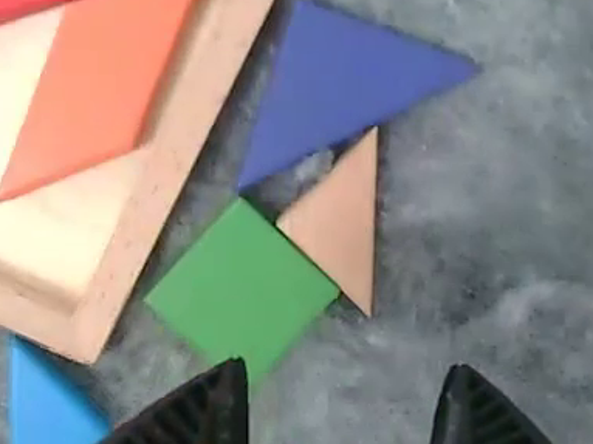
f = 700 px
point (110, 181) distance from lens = 18 centimetres
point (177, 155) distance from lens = 17 centimetres
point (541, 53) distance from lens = 18 centimetres
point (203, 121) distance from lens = 17 centimetres
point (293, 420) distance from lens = 19 centimetres
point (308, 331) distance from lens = 19 centimetres
